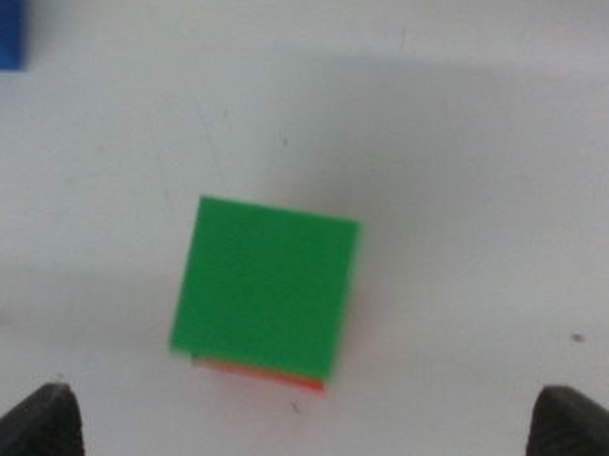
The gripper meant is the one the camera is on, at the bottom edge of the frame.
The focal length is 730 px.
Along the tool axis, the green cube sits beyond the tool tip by 9.9 cm.
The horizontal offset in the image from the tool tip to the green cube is 0.6 cm to the left.
